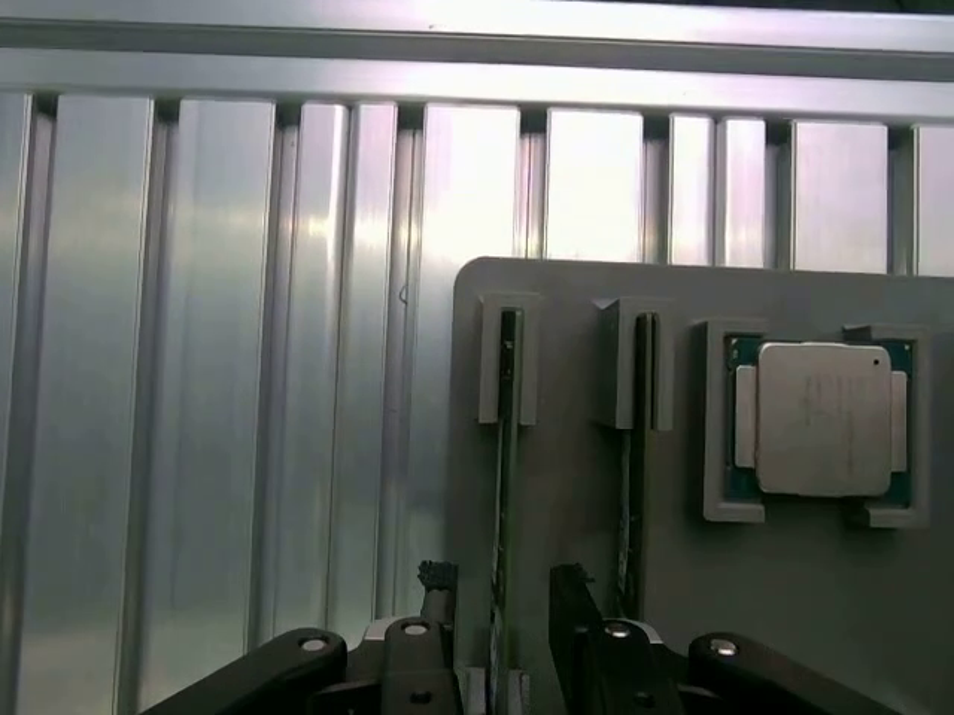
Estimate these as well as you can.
In this image, is the square silver processor chip narrower than 50 millimeters? (Y/N)
Y
